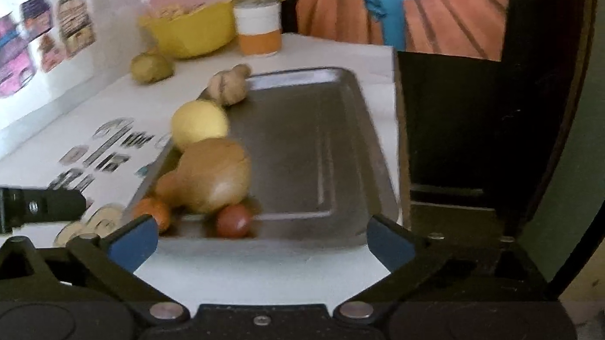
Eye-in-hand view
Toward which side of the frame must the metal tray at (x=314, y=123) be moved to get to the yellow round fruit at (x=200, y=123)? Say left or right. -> Left
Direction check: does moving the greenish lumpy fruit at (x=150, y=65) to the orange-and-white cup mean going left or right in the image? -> Right
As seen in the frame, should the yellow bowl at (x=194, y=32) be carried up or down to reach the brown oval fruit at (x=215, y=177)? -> Down
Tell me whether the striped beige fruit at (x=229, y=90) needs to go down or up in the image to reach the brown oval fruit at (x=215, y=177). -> Down
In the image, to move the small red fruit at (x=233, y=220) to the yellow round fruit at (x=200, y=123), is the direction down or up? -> Up
